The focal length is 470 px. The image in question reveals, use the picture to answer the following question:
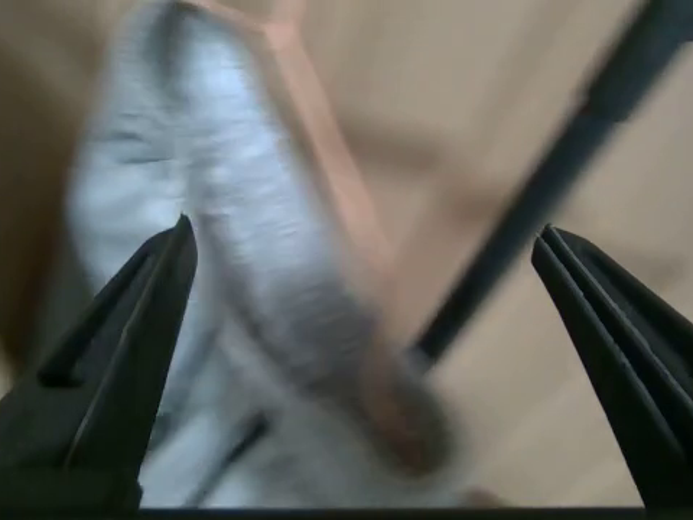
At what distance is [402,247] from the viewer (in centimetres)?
46.1

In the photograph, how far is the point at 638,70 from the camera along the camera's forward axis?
0.158 metres

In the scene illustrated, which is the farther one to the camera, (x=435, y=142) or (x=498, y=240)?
(x=435, y=142)

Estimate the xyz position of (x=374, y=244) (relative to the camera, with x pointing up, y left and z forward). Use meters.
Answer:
(0.014, -0.027, 0.454)

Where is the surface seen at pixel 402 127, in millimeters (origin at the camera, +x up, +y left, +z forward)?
(104, -44, 370)

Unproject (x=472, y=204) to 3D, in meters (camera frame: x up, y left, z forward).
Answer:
(0.051, -0.116, 0.433)

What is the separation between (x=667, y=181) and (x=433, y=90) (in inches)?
9.91

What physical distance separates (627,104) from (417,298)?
361 millimetres

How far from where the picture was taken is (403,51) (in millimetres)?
326

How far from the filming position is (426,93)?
35.1 cm

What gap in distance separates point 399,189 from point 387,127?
0.208ft

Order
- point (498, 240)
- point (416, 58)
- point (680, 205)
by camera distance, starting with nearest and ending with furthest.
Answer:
point (498, 240), point (416, 58), point (680, 205)

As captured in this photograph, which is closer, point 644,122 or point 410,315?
point 644,122

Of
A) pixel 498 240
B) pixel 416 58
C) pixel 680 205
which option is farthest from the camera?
pixel 680 205

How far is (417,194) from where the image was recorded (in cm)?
41.9

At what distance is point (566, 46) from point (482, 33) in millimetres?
64

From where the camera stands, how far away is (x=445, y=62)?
0.336 metres

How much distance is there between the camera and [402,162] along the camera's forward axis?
1.288 ft

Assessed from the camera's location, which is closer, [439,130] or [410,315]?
[439,130]

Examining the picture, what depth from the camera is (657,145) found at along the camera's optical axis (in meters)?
0.404

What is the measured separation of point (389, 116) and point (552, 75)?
0.409 ft

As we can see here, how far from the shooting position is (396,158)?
39.0 centimetres

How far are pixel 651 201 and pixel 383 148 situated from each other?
273mm
